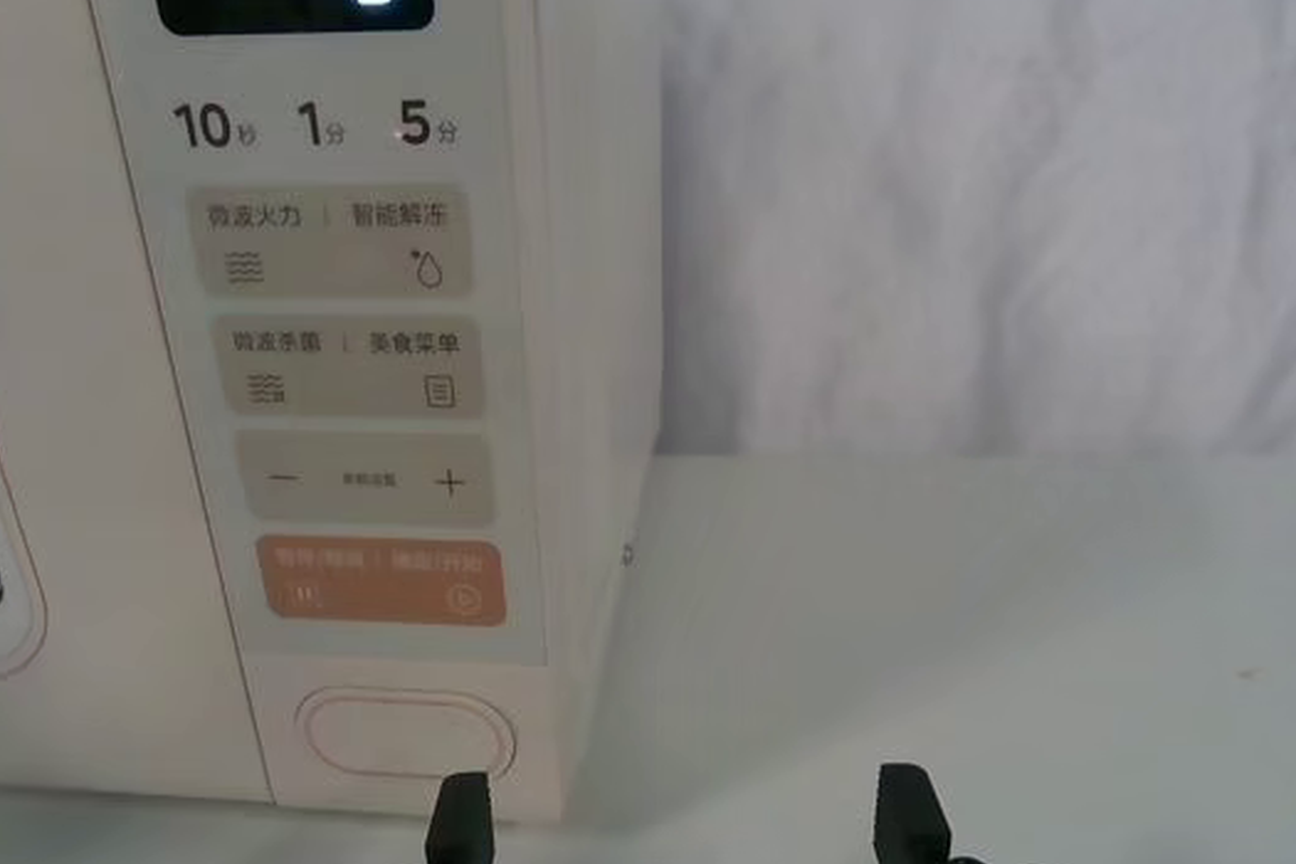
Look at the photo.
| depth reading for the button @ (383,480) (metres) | 0.214 |
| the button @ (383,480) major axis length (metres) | 0.056 |
